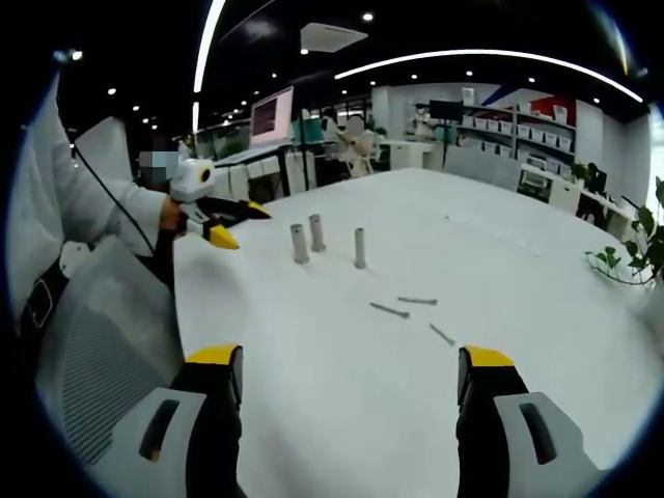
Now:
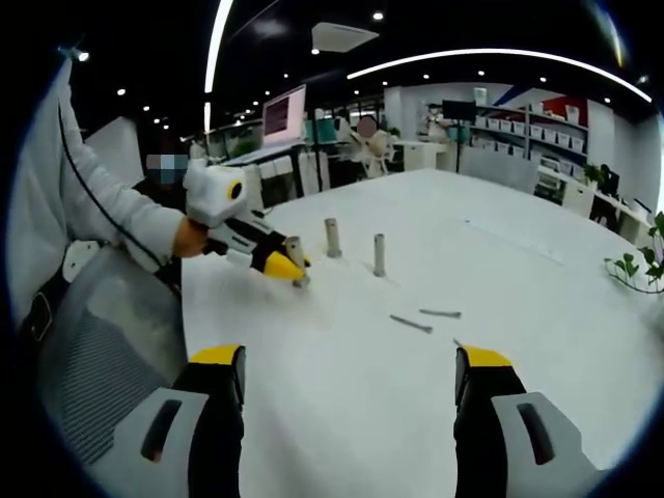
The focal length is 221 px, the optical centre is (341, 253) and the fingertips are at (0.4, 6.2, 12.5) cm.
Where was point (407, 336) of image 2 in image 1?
[387, 324]
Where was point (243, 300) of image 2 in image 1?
[232, 294]
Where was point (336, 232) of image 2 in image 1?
[320, 228]
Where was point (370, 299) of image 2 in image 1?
[352, 290]
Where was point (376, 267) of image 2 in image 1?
[357, 259]
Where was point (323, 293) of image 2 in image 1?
[307, 285]
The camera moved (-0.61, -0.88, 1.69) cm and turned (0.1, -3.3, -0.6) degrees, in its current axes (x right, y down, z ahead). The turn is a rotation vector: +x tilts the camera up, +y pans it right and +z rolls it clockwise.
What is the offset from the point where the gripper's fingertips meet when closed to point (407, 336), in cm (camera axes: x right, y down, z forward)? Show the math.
Same point in image 1: (387, 324)
Lens distortion: too large to triangulate
Depth ≈ 22.1 cm
Right of the camera ≈ 7.2 cm
Down from the camera ≈ 9.0 cm
Offset = (right, down, depth) − fingertips = (7.2, 9.0, 22.1) − (0.4, 6.2, 12.5) = (6.8, 2.8, 9.6) cm
Would closing now pinch that exact spot? no
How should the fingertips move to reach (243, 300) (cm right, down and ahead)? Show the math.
Same point in image 1: (232, 294)
Lens distortion: small
Without the rotation = (232, 294) rotated by (-0.1, 3.3, 0.6) degrees = (247, 292)
Parallax in y = 292 − 300 = -8 px, too small to triangulate
Depth ≈ 29.2 cm
Right of the camera ≈ -14.2 cm
Down from the camera ≈ 6.8 cm
Offset = (right, down, depth) − fingertips = (-14.2, 6.8, 29.2) − (0.4, 6.2, 12.5) = (-14.6, 0.6, 16.7) cm
Would closing now pinch that exact spot? no
